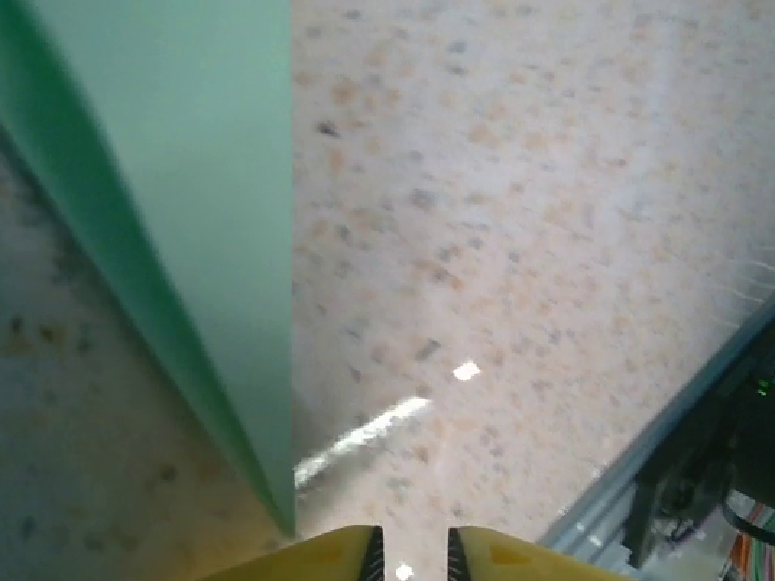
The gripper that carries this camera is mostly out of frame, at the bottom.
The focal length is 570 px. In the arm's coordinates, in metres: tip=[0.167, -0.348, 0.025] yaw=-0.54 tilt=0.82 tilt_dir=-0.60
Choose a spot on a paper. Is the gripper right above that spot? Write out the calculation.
Paper: pixel (191, 188)
Where the gripper would land: (348, 501)
Offset right in the image ≈ -0.019 m
Offset up in the image ≈ 0.061 m
Image right, in the arm's axes = (cos(yaw), sin(yaw)) = (cos(-0.54), sin(-0.54)) = (0.858, -0.514)
Image up, in the arm's axes = (-sin(yaw), cos(yaw)) = (0.514, 0.858)
Move = offset right * image right + offset up * image up = -0.019 * (0.858, -0.514) + 0.061 * (0.514, 0.858) = (0.015, 0.062) m
Goal = tip + move = (0.167, -0.348) + (0.015, 0.062) = (0.182, -0.286) m
Distance to move = sqrt(0.015^2 + 0.062^2) = 0.064 m
Lined up (within 0.02 m)? 0.064 >= 0.02, so no
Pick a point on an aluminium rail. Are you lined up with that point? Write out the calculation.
Aluminium rail: pixel (644, 451)
Where the gripper would land: (348, 501)
Offset right in the image ≈ 0.158 m
Offset up in the image ≈ -0.083 m, after correcting for the viewing angle (in raw pixels, the point is above the landing spot)
Image right, in the arm's axes = (cos(yaw), sin(yaw)) = (cos(-0.54), sin(-0.54)) = (0.858, -0.514)
Image up, in the arm's axes = (-sin(yaw), cos(yaw)) = (0.514, 0.858)
Move = offset right * image right + offset up * image up = 0.158 * (0.858, -0.514) + (-0.083) * (0.514, 0.858) = (0.093, -0.152) m
Goal = tip + move = (0.167, -0.348) + (0.093, -0.152) = (0.260, -0.500) m
Distance to move = sqrt(0.093^2 + (-0.152)^2) = 0.178 m
Lined up (within 0.02 m)? 0.178 >= 0.02, so no
